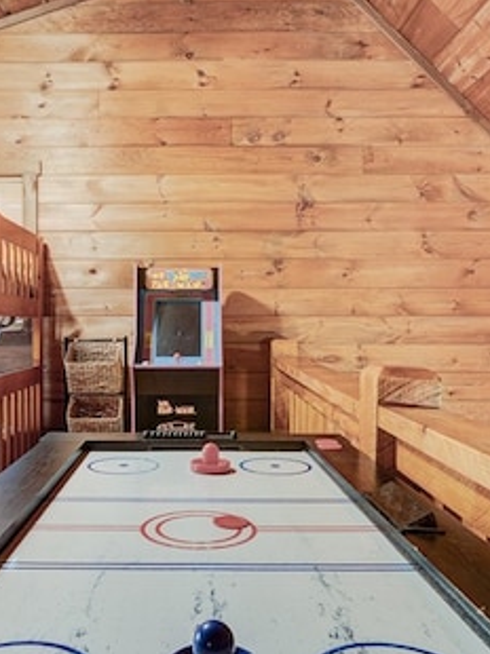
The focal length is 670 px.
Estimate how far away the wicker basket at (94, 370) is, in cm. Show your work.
Edges: (63, 366), (126, 366)
Actual size ~ 30.3 cm
Apparent size = 126 - 63 = 63 px
Distance from the camera = focal length * actual size / apparent size = 670 * 30.3 / 63 = 322.2 cm
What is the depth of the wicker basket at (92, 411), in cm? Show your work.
Edges: (65, 414), (125, 414)
Actual size ~ 29.1 cm
Apparent size = 125 - 65 = 60 px
Distance from the camera = focal length * actual size / apparent size = 670 * 29.1 / 60 = 324.9 cm
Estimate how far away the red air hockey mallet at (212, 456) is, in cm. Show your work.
Edges: (190, 465), (232, 465)
Actual size ~ 8.3 cm
Apparent size = 232 - 190 = 42 px
Distance from the camera = focal length * actual size / apparent size = 670 * 8.3 / 42 = 132.4 cm
